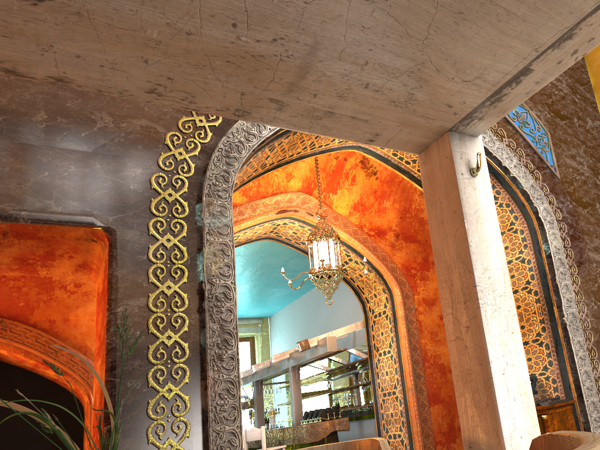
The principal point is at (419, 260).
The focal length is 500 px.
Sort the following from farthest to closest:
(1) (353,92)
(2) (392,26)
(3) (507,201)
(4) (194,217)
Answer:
1. (3) (507,201)
2. (4) (194,217)
3. (1) (353,92)
4. (2) (392,26)

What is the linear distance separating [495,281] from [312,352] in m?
7.16

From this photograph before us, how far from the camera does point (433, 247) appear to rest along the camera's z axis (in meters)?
2.36

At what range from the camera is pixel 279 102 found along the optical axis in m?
1.91

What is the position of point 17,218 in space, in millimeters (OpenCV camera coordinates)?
(-2464, -256, 3046)

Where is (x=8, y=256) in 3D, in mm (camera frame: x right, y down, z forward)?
(-2894, -27, 3507)

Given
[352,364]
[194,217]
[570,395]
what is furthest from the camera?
[352,364]

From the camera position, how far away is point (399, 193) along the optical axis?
28.8ft

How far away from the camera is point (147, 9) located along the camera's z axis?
1430mm

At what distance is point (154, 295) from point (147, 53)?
2178 mm

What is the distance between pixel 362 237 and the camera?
27.4 ft

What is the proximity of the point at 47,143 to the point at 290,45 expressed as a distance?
2565 mm

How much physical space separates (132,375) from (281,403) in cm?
1143

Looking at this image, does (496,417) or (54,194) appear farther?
(54,194)

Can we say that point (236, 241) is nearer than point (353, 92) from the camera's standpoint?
No

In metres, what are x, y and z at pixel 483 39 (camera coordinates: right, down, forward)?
(0.21, -0.78, 1.77)

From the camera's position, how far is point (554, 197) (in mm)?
6346

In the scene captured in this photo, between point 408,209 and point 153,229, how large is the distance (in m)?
5.79

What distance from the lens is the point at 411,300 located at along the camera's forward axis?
28.0 ft

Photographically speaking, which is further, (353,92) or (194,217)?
(194,217)

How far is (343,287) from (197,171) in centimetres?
755

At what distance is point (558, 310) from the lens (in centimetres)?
571

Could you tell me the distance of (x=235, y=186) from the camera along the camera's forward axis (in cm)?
484
